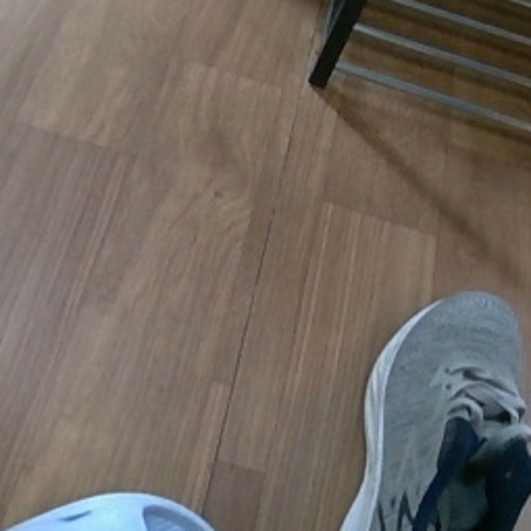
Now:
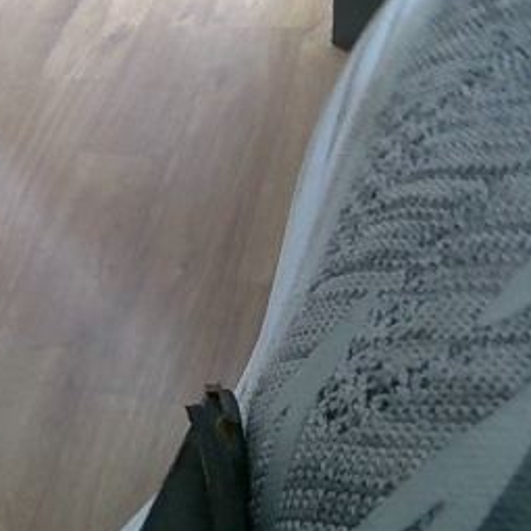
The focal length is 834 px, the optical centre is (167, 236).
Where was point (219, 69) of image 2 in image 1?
out of view
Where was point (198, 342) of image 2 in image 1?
out of view
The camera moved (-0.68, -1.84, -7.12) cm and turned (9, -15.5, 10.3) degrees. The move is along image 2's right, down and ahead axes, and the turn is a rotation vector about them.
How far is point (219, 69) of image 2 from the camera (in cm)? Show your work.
Match in image 1: out of view, so can't triangulate
Depth ≈ 97.6 cm
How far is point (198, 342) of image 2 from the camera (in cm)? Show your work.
Match in image 1: out of view, so can't triangulate
Depth ≈ 72.4 cm
